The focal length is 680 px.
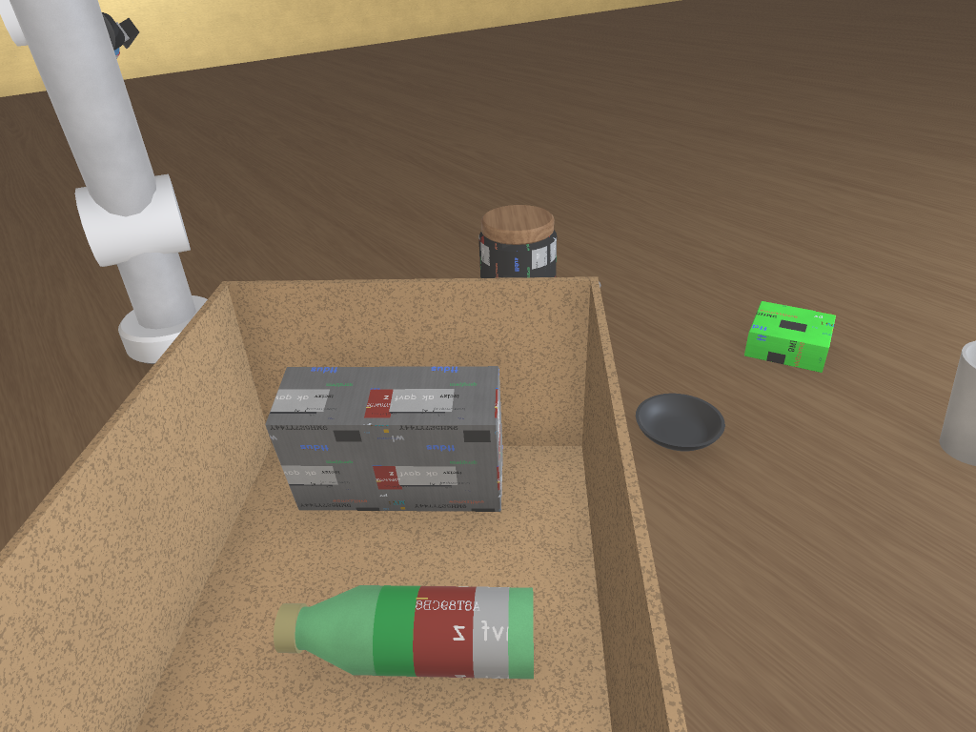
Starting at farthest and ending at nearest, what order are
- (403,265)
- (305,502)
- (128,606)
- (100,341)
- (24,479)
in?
(403,265) > (100,341) > (24,479) > (305,502) > (128,606)

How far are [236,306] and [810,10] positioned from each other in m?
3.347

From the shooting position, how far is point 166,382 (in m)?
0.452

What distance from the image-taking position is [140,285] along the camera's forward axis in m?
0.733

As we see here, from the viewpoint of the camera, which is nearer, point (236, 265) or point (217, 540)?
point (217, 540)

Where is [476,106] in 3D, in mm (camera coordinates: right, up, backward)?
(-30, 664, -1742)

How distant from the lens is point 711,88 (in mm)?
1817

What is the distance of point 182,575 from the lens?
472 millimetres

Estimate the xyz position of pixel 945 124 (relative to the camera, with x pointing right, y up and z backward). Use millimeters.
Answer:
(976, 515, -1452)

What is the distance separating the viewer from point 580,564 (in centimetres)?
50.7

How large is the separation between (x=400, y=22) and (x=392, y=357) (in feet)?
8.289

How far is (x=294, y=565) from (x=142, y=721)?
5.31 inches

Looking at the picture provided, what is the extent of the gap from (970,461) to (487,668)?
460mm

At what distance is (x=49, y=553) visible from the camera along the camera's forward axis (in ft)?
1.117

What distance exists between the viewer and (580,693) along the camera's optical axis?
424mm

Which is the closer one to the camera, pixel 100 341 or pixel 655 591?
pixel 655 591

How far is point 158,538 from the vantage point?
0.441m
